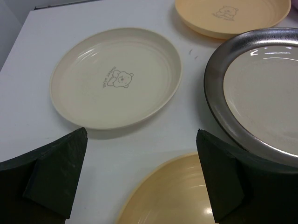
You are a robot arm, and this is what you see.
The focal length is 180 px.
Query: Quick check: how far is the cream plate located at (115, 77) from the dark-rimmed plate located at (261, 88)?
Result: Estimated: 8.4 inches.
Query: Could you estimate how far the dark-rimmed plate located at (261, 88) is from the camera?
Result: Somewhere near 10.0 inches.
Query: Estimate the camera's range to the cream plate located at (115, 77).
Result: The cream plate located at (115, 77) sits about 11.4 inches away.
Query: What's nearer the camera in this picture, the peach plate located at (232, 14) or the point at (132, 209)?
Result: The nearer one is the point at (132, 209).
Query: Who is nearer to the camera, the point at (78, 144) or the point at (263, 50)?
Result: It looks like the point at (78, 144) is nearer.
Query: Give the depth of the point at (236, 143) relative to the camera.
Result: Roughly 7.7 inches.
